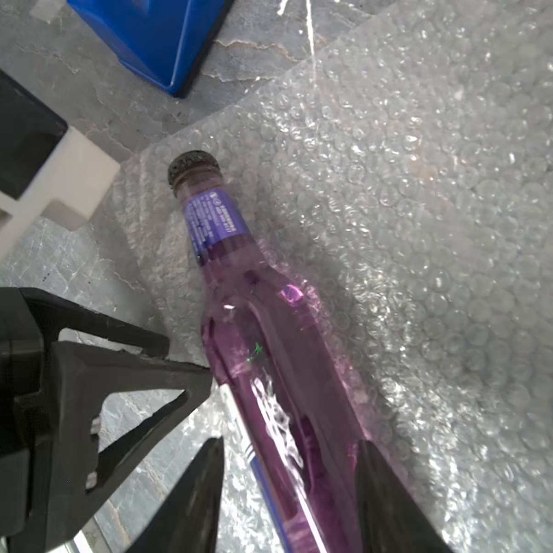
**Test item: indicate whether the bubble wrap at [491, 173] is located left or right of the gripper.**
Easy: right.

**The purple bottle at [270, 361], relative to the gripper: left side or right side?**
Left, I think.

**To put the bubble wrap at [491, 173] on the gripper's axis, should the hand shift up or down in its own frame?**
Shift up.

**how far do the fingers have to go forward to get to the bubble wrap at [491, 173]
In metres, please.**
0.094 m ahead.

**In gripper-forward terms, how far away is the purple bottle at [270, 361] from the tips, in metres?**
The purple bottle at [270, 361] is 0.039 m ahead.

